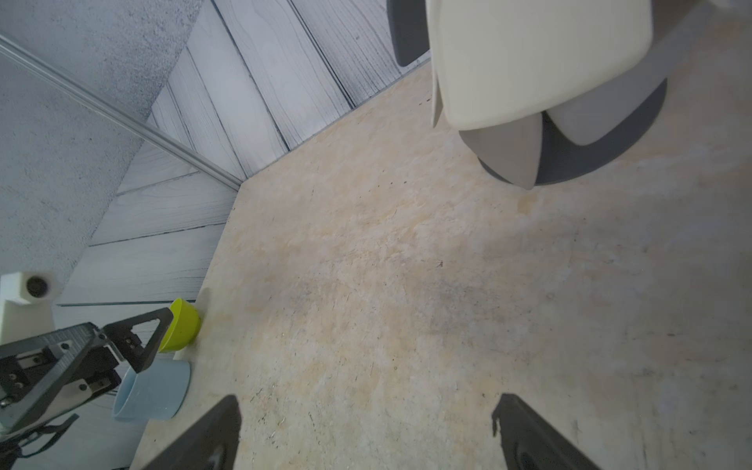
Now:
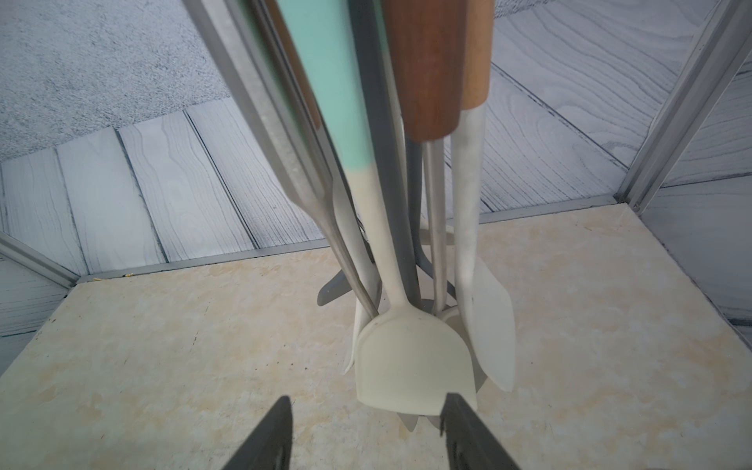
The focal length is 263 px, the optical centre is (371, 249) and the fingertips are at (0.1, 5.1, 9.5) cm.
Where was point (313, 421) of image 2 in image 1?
[415, 221]
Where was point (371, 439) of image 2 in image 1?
[480, 222]
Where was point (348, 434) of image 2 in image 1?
[453, 224]
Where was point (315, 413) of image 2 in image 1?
[417, 215]
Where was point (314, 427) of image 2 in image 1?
[416, 226]
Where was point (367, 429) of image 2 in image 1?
[475, 214]
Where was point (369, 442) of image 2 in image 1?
[478, 225]
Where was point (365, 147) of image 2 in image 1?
out of view
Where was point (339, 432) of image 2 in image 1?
[443, 224]
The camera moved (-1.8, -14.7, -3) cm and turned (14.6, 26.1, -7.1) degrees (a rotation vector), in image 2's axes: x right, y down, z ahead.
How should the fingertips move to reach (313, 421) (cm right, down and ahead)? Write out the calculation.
Same point in image 1: (415, 221)
Lens distortion: small, but non-square pixels can throw off triangulation
Depth ≈ 31.4 cm
Right of the camera ≈ -6.9 cm
Down from the camera ≈ 19.0 cm
From the fingertips = (right, down, depth) - fingertips = (-6.9, 19.0, 31.4) - (0.1, 5.1, 9.5) = (-7.0, 13.9, 21.9) cm
Between the fingers? no
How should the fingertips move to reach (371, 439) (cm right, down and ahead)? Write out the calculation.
Same point in image 1: (480, 222)
Lens distortion: small, but non-square pixels can throw off triangulation
Depth ≈ 29.0 cm
Right of the camera ≈ 0.0 cm
Down from the camera ≈ 19.4 cm
From the fingertips = (right, down, depth) - fingertips = (0.0, 19.4, 29.0) - (0.1, 5.1, 9.5) = (-0.1, 14.3, 19.5) cm
Between the fingers? no
